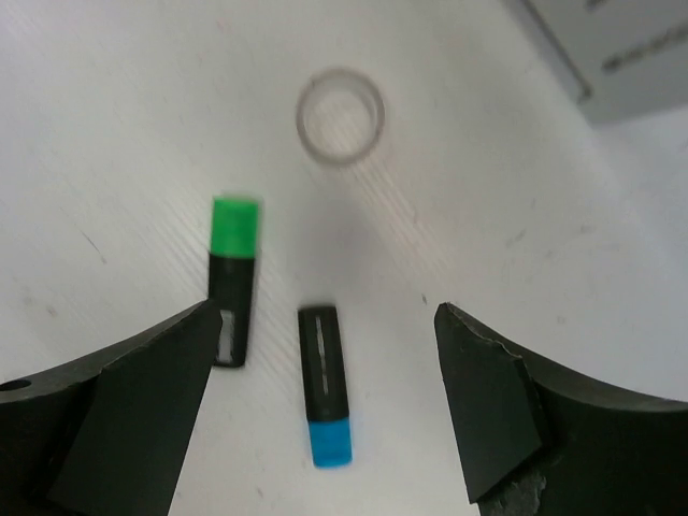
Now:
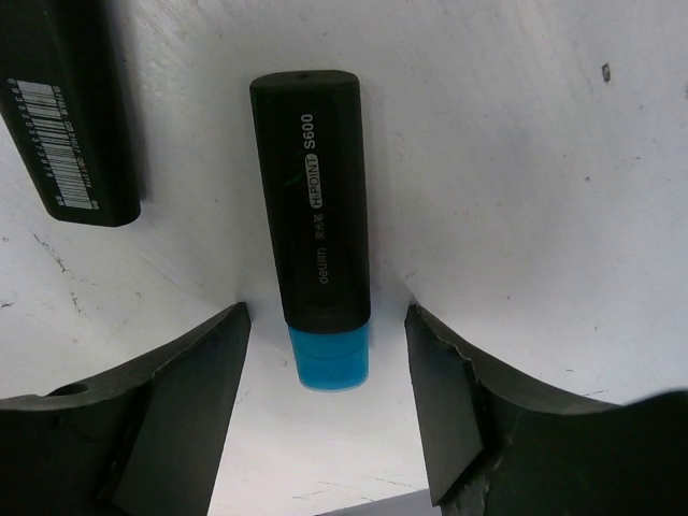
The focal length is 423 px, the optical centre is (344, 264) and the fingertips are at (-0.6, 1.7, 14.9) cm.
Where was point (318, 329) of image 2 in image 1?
[324, 419]
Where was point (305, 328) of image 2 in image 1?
[317, 419]
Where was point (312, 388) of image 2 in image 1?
[322, 468]
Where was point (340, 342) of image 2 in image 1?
[335, 428]
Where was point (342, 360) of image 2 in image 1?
[337, 441]
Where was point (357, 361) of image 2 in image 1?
[345, 443]
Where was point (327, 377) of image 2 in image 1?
[330, 456]
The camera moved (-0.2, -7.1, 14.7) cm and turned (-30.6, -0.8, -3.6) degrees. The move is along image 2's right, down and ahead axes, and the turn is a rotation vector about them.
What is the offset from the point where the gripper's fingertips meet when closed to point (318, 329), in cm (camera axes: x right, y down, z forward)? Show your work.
In image 1: (324, 419)
Lens distortion: small
Without the rotation = (324, 419) rotated by (30.6, 0.8, 3.6) degrees = (329, 185)
Disparity in y = 185 - 329 = -144 px
Pixels from centre = 185 - 264 = -79 px
Depth = (focal length * move down - pixels from centre * move ahead) / disparity = (423 * (-7.1) - (-79) * 14.7) / (-144) = (-3003.3 - (-1161.3)) / (-144) = -1842 / (-144) = 12.8 cm
Right of the camera = (x - centre x) * depth / focal length = (318 - 344) * 12.8 / 423 = -0.8 cm
Down from the camera = (y - centre y) * depth / focal length = (329 - 264) * 12.8 / 423 = 2.0 cm
From the fingertips = (right, down, depth) - fingertips = (-0.8, 2.0, 12.8) - (-0.6, 1.7, 14.9) = (-0.2, 0.3, -2.1) cm
If I closed now, would that point be between the fingertips? maybe
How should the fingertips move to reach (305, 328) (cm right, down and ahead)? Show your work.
In image 1: (317, 419)
Lens distortion: small
Without the rotation = (317, 419) rotated by (30.6, 0.8, 3.6) degrees = (322, 184)
Disparity in y = 184 - 328 = -144 px
Pixels from centre = 184 - 264 = -80 px
Depth = (focal length * move down - pixels from centre * move ahead) / disparity = (423 * (-7.1) - (-80) * 14.7) / (-144) = (-3003.3 - (-1176)) / (-144) = -1827.3 / (-144) = 12.7 cm
Right of the camera = (x - centre x) * depth / focal length = (305 - 344) * 12.7 / 423 = -1.2 cm
Down from the camera = (y - centre y) * depth / focal length = (328 - 264) * 12.7 / 423 = 1.9 cm
From the fingertips = (right, down, depth) - fingertips = (-1.2, 1.9, 12.7) - (-0.6, 1.7, 14.9) = (-0.6, 0.2, -2.2) cm
If I closed now, would that point be between the fingertips? maybe
